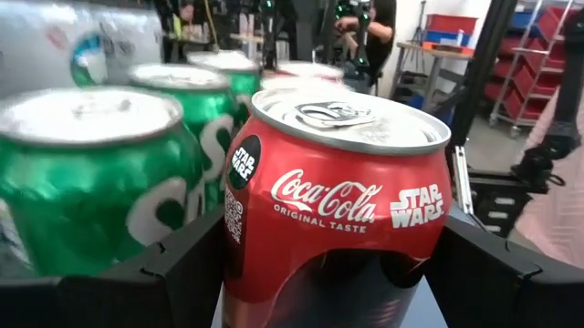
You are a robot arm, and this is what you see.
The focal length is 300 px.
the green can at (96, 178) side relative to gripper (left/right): left
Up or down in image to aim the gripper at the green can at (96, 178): up
